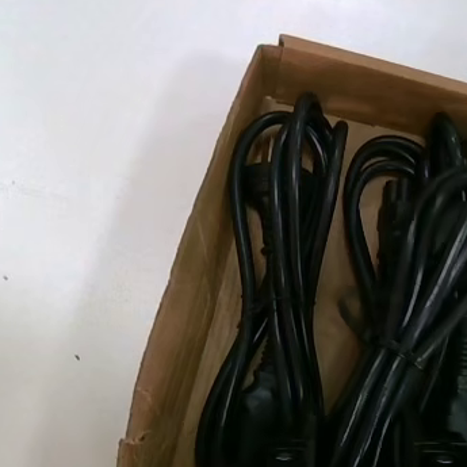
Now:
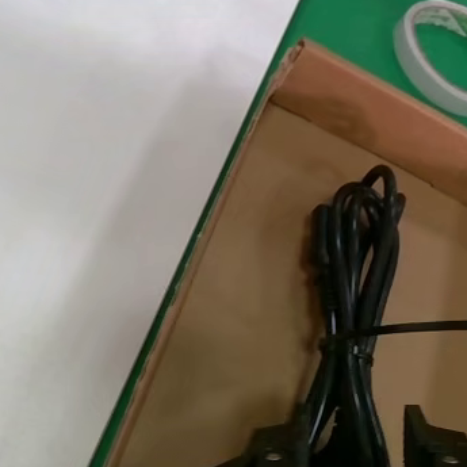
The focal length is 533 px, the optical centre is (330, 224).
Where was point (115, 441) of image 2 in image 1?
out of view
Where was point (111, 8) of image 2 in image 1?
out of view
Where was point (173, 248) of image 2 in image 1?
out of view
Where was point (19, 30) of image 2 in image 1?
out of view
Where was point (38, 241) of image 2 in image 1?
out of view
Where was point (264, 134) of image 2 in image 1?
out of view
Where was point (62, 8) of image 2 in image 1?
out of view
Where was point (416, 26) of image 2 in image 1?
out of view
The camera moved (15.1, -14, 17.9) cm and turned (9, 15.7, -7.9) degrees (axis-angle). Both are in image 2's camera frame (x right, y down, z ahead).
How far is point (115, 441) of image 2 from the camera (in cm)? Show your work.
Same point in image 1: out of view, so can't triangulate
Depth: about 19.7 cm
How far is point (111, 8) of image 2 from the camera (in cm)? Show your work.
Same point in image 1: out of view, so can't triangulate
Depth: about 27.4 cm
